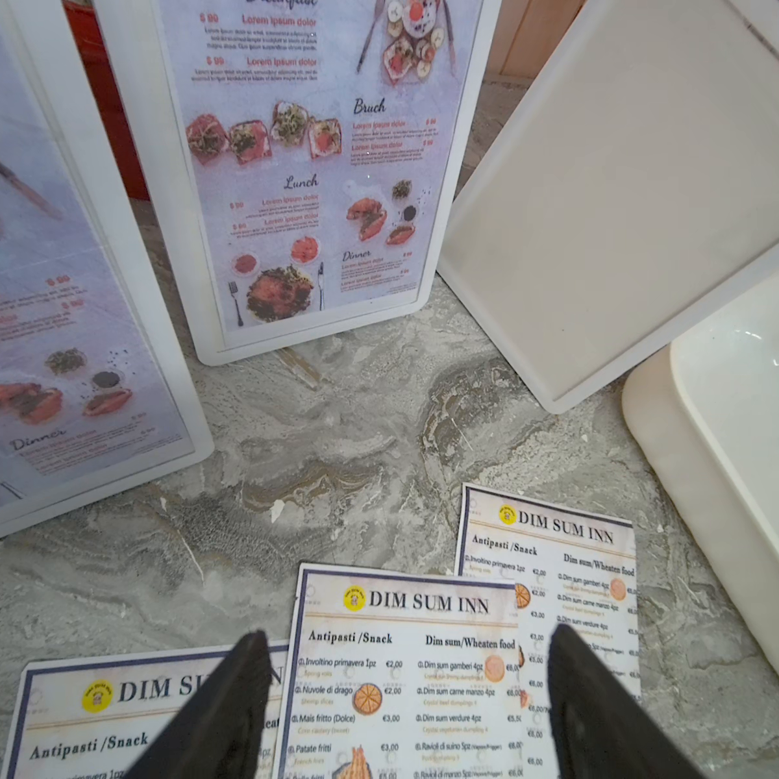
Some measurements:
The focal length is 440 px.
Vertically, in the gripper's view, how far is the DIM SUM INN sheet at (x=399, y=704) from the jaws' center line?
Options: 0.165m down | 0.165m up
0.165m down
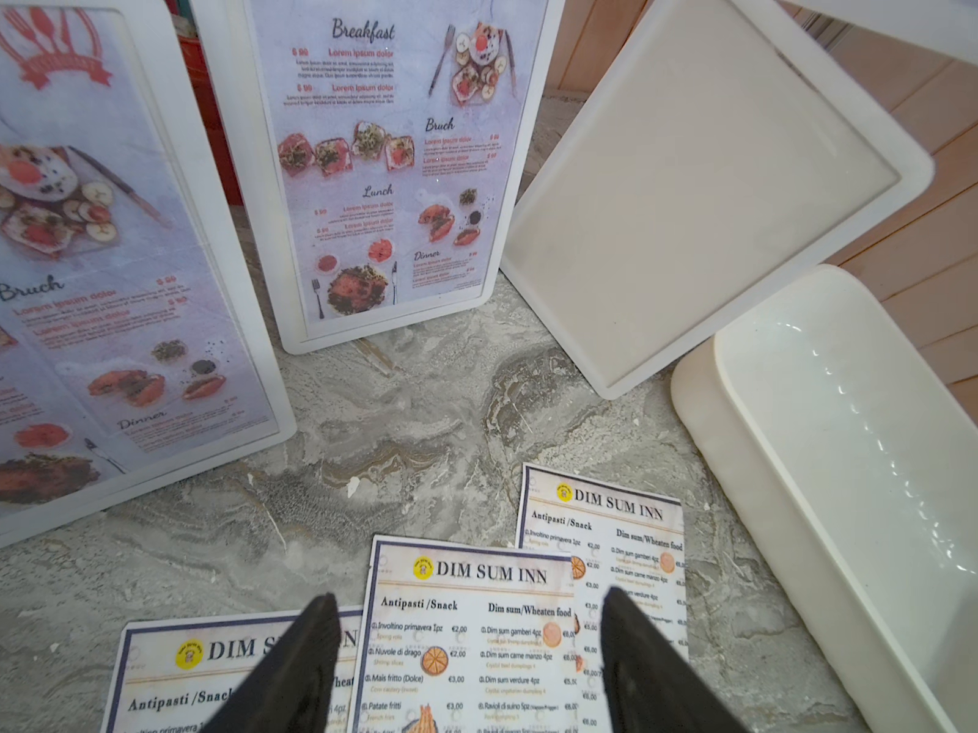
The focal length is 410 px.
Vertically, in the gripper's view, how far is the menu holder at (x=379, y=102) from the jaws' center line?
Options: 0.108m up | 0.108m down
0.108m up
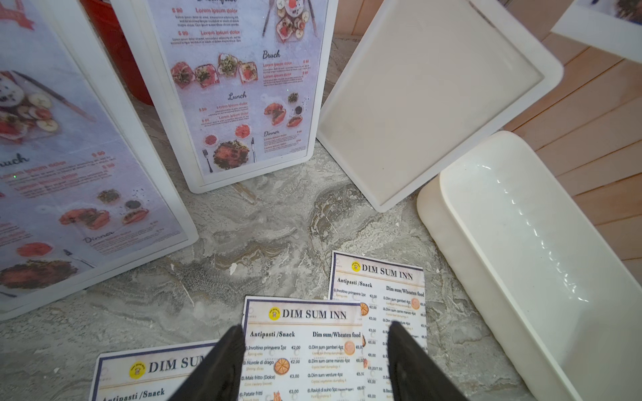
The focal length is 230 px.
Vertically, in the gripper's view, how far is the menu holder at (x=232, y=60) from the jaws' center line?
Options: 0.104m up | 0.104m down
0.104m up
